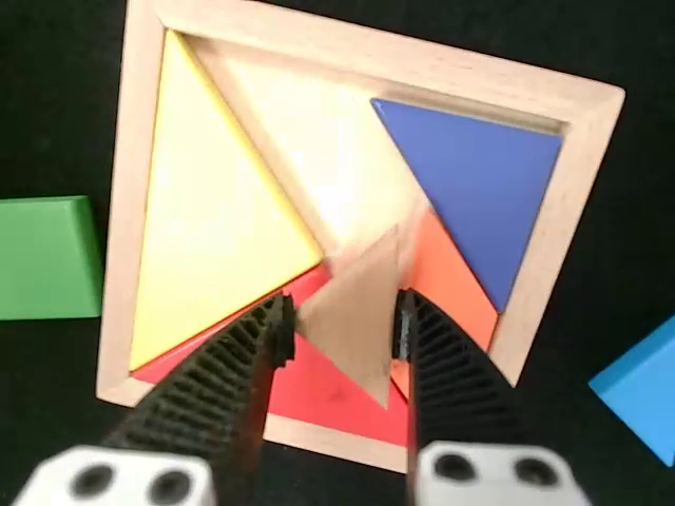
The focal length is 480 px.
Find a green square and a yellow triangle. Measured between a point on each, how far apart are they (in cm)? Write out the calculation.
Green square: pixel (50, 260), depth ≈ 13.9 cm
Yellow triangle: pixel (226, 239), depth ≈ 13.5 cm
Gap in the image plane ≈ 5.2 cm
Depth gap = 13.9 - 13.5 = 0.4 cm
Distance = √(gap in the image plane² + depth gap²) = √(5.2² + 0.4²) = 5.2 cm
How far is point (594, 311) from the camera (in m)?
0.139
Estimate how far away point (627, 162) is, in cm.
12.7
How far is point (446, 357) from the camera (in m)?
0.103
